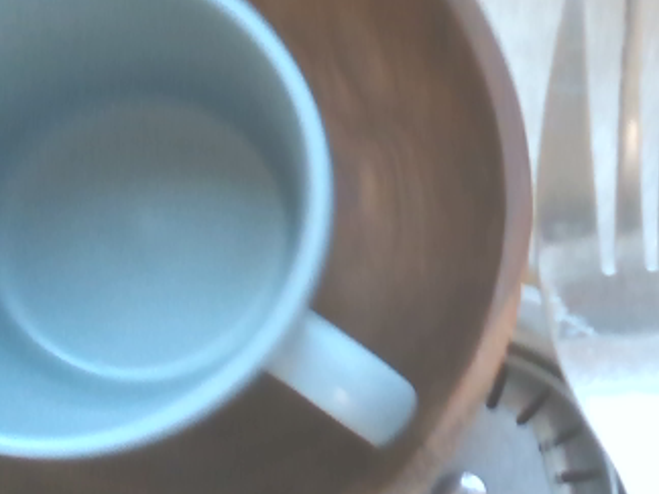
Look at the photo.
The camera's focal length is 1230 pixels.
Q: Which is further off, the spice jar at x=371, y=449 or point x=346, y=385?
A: can't see any spice jar
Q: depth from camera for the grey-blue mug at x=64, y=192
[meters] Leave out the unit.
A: 0.273
